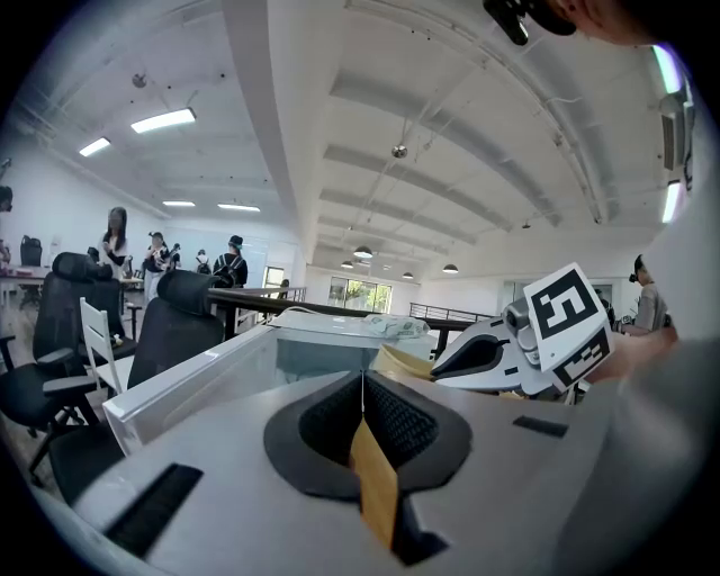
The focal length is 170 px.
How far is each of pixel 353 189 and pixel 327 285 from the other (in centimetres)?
306.8

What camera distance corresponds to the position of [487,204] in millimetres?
3435

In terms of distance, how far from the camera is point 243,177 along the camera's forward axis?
3.348 m

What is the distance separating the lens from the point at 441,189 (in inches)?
131.68

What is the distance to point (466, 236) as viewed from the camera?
511.8 centimetres

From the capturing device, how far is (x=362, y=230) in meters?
5.353

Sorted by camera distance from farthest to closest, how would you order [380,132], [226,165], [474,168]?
[226,165], [474,168], [380,132]

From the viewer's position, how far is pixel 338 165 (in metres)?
3.142

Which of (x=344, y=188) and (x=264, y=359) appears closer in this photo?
(x=264, y=359)

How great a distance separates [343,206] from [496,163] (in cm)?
379.4

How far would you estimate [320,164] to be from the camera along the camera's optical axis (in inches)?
114.73

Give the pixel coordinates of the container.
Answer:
[397, 362]

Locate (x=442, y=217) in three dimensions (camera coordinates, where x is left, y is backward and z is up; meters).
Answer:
(-2.395, -4.535, 2.048)

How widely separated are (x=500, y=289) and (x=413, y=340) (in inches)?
239.32

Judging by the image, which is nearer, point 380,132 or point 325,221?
point 380,132

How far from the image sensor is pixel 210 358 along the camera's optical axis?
0.168m

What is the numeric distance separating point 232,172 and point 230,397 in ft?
16.851

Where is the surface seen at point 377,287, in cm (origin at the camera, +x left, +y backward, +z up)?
(-57.2, -599.7, -1.3)
